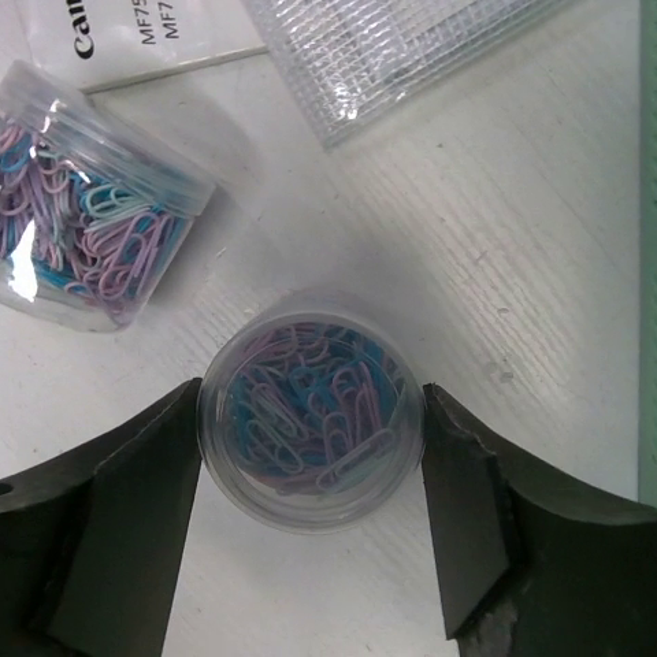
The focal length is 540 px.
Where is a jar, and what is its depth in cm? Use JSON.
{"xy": [67, 215], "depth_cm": 13.6}
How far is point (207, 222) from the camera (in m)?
0.183
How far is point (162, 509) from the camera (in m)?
0.109
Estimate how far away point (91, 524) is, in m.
0.078
